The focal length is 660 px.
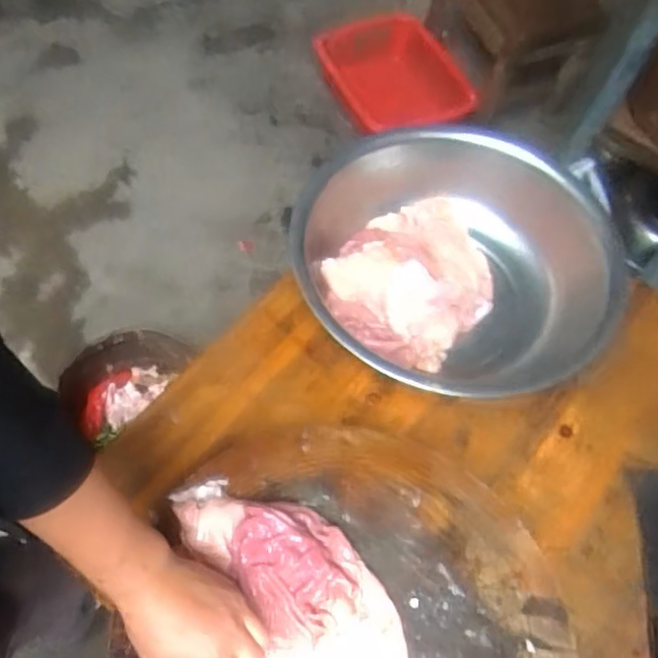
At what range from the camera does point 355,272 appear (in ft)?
2.755

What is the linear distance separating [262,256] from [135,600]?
4.095 feet

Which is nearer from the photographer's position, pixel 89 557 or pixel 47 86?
pixel 89 557

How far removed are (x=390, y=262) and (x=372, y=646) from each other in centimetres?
45.1

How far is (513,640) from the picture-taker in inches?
23.67

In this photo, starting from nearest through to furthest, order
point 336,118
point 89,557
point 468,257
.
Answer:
point 89,557 < point 468,257 < point 336,118

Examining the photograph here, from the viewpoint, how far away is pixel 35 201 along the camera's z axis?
5.417ft

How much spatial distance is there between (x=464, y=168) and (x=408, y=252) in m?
0.149

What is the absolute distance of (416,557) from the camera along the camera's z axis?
0.630 m

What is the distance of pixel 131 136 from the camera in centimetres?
177.7

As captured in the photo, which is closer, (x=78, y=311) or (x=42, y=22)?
(x=78, y=311)

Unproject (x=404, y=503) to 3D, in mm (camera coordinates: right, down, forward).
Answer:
(74, 174, 656)

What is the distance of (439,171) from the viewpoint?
925 mm

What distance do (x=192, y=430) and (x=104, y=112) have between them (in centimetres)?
133.6

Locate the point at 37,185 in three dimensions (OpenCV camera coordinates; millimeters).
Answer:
(-754, -371, 1663)

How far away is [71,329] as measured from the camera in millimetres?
1524

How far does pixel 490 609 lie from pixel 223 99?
1.648 metres

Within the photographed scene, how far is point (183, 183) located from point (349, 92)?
535 mm

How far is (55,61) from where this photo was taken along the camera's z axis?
187.5cm

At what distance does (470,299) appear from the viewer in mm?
843

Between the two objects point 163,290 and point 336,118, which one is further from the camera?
point 336,118

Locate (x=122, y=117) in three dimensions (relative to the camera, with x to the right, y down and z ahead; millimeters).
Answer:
(-565, -574, 1800)

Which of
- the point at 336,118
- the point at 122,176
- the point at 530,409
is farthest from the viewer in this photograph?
the point at 336,118
